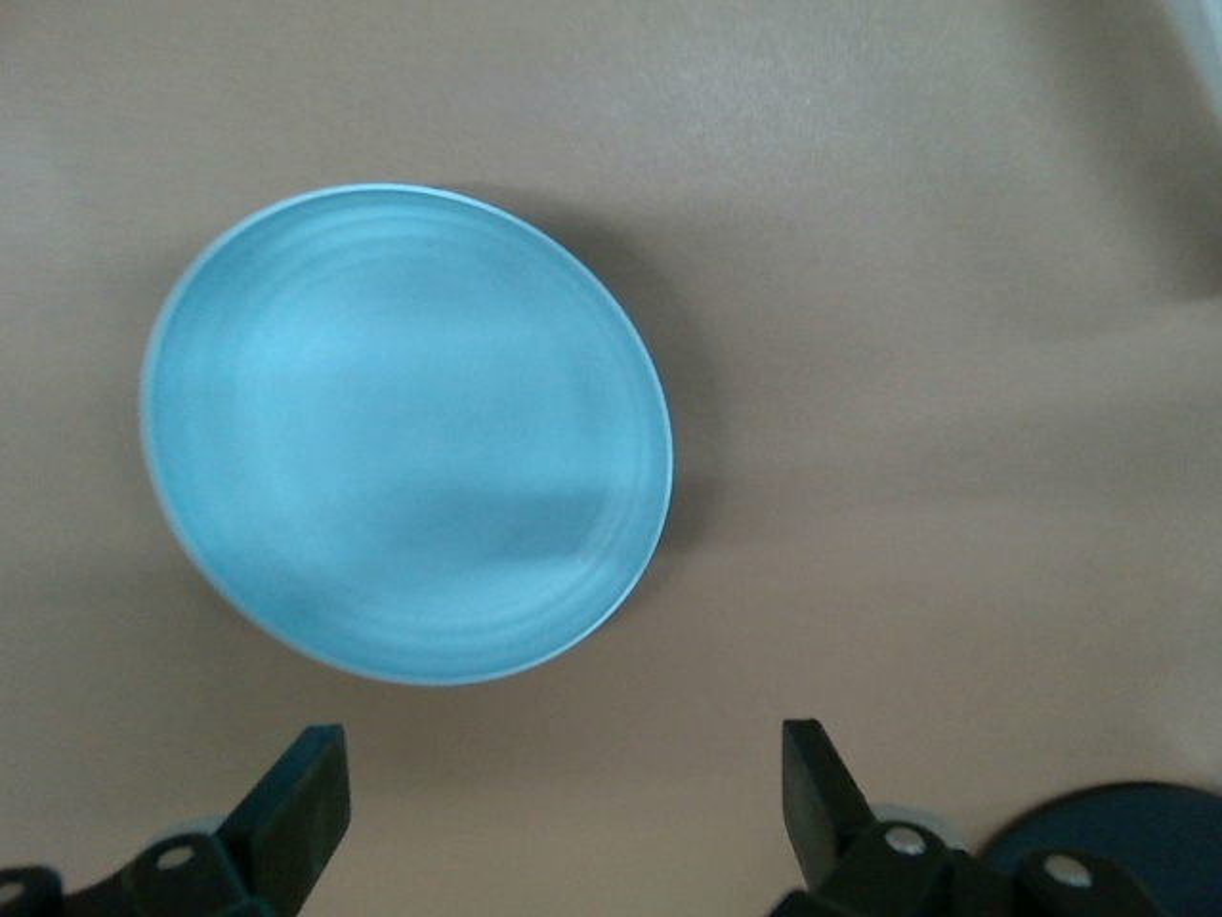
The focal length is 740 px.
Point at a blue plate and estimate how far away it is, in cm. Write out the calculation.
Pixel: (405, 421)
Edges: (144, 434), (669, 434)
Span in the image = 669 - 144 = 525 px
True span ≈ 20.3 cm
Distance = focal length * true span / span in the image = 740 * 20.3 / 525 = 28.6 cm
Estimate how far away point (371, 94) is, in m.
0.256
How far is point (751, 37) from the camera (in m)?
0.247
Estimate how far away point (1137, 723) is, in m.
0.341
